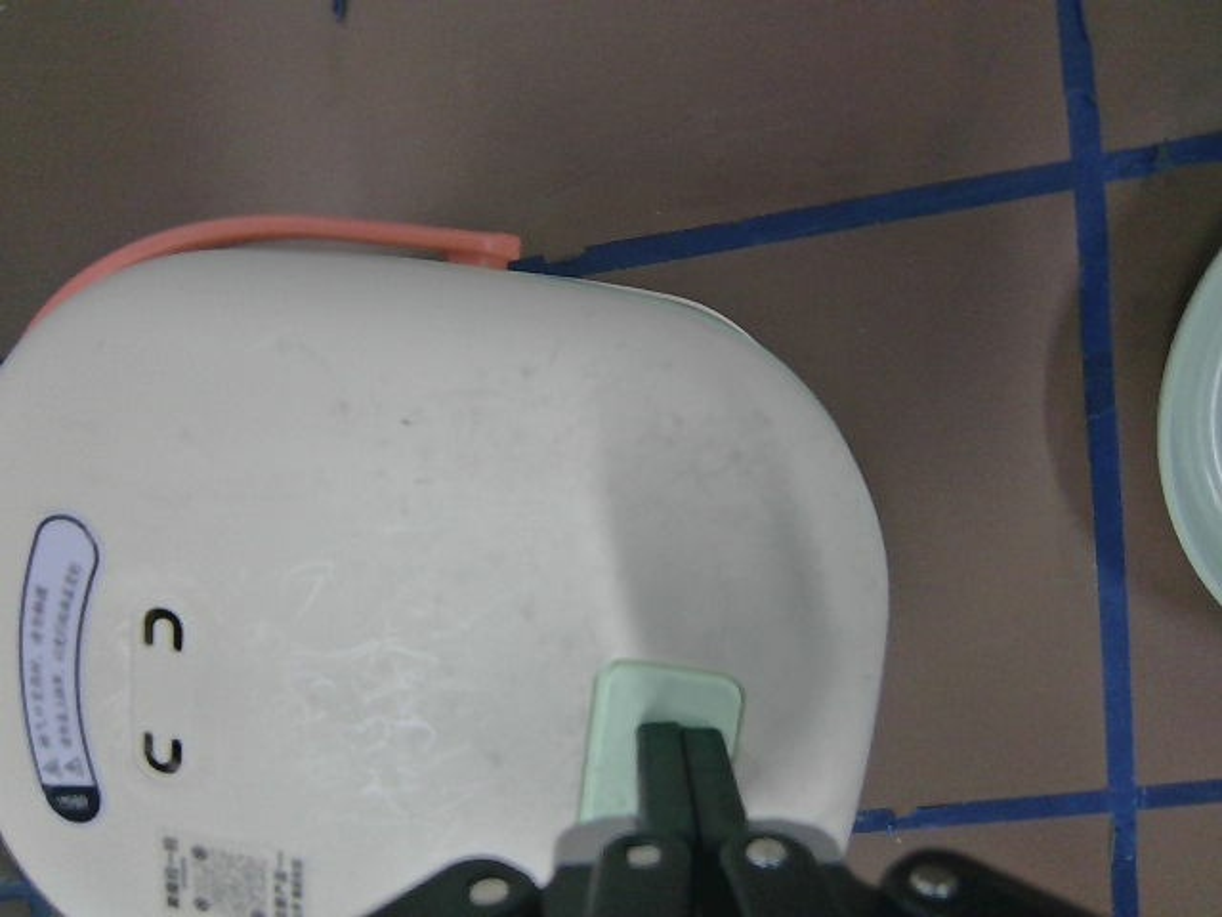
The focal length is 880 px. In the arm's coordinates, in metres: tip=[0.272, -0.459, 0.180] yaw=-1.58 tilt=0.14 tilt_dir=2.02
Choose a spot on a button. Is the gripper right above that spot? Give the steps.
Button: at (657, 690)
Spot straight below the gripper: (707, 536)
Offset right in the image ≈ -0.004 m
Offset up in the image ≈ 0.019 m (measured parallel to the ground, though from here the point appears below the landing spot)
Image right, in the arm's axes = (cos(yaw), sin(yaw)) = (cos(-1.58), sin(-1.58)) = (-0.009, -1.000)
Image up, in the arm's axes = (-sin(yaw), cos(yaw)) = (1.000, -0.009)
Move = offset right · image right + offset up · image up = -0.004 · (-0.009, -1.000) + 0.019 · (1.000, -0.009) = (0.019, 0.004) m
Goal = tip + move = (0.272, -0.459) + (0.019, 0.004) = (0.291, -0.455) m
Length of the move = √(0.019² + 0.004²) = 0.019 m
Lined up (within 0.02 m)? 0.019 < 0.02, so yes
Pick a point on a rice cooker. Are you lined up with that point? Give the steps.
Rice cooker: at (382, 572)
Spot straight below the gripper: (707, 536)
Offset right in the image ≈ -0.052 m
Offset up in the image ≈ 0.041 m (measured parallel to the ground, though from here the point appears below the landing spot)
Image right, in the arm's axes = (cos(yaw), sin(yaw)) = (cos(-1.58), sin(-1.58)) = (-0.009, -1.000)
Image up, in the arm's axes = (-sin(yaw), cos(yaw)) = (1.000, -0.009)
Move = offset right · image right + offset up · image up = -0.052 · (-0.009, -1.000) + 0.041 · (1.000, -0.009) = (0.041, 0.052) m
Goal = tip + move = (0.272, -0.459) + (0.041, 0.052) = (0.313, -0.407) m
Length of the move = √(0.041² + 0.052²) = 0.066 m
Lined up (within 0.02 m)? 0.066 ≥ 0.02, so no
